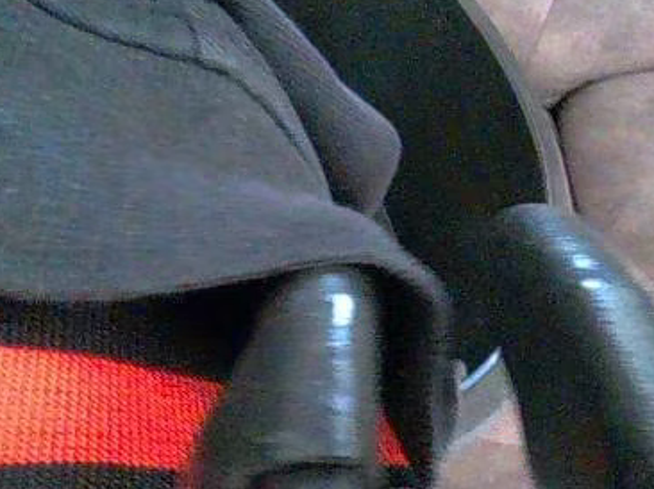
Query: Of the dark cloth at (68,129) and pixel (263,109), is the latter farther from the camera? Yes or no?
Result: Yes.
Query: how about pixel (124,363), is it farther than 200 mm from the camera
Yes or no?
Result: No.
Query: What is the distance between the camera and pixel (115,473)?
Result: It's about 78 mm away.
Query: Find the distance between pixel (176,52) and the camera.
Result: That's 123 mm.
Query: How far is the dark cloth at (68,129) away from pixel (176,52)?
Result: I'd say 34 mm.
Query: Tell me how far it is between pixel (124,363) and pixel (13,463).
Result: Roughly 16 mm.
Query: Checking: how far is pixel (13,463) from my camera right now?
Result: The camera is 76 mm from pixel (13,463).
